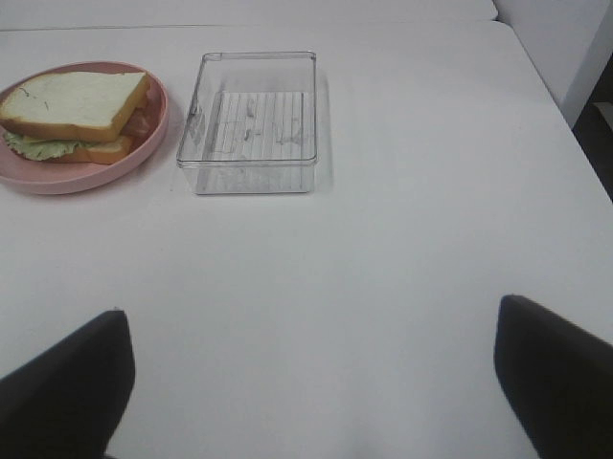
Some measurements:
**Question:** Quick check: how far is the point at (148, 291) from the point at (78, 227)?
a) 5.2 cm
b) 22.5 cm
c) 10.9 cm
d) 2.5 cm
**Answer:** c)

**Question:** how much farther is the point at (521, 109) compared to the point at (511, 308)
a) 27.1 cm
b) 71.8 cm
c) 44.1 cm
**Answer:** c)

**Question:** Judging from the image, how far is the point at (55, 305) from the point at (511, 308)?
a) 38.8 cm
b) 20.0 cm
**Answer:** a)

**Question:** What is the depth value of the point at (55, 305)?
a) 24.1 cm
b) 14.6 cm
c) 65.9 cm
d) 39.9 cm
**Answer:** d)

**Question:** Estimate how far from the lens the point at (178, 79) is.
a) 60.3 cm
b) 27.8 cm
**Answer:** a)

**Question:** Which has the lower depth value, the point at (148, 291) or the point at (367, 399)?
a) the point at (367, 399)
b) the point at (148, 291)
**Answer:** a)

